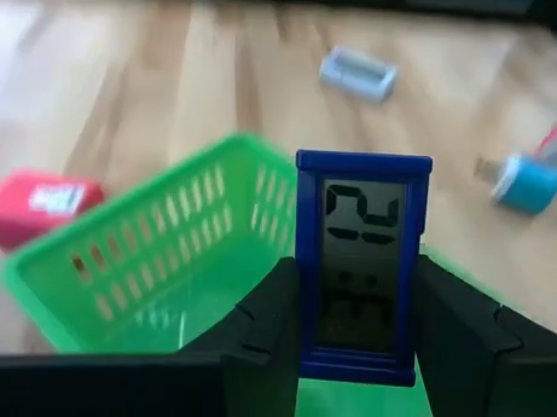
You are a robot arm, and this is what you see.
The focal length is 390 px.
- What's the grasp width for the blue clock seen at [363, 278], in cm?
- 2.8 centimeters
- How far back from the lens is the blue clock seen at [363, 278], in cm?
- 9.5 centimeters
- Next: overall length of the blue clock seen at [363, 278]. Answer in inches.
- 2.1 inches
